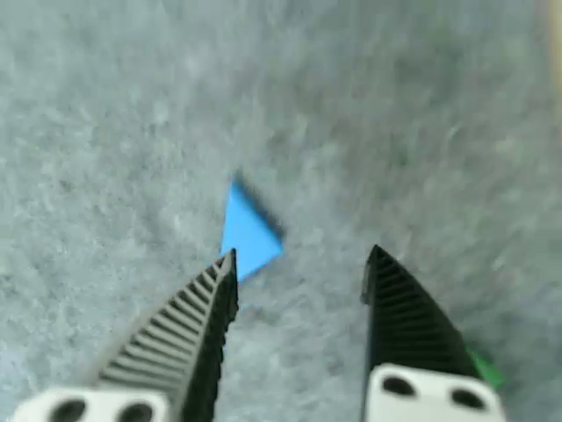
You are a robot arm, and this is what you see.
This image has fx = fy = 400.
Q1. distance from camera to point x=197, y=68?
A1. Roughly 144mm.

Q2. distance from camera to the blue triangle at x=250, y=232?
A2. Roughly 155mm.

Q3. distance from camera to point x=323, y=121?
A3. Roughly 151mm.

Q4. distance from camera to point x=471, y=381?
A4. Roughly 76mm.

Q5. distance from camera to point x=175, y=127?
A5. Roughly 149mm.

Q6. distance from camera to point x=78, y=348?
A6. Roughly 178mm.

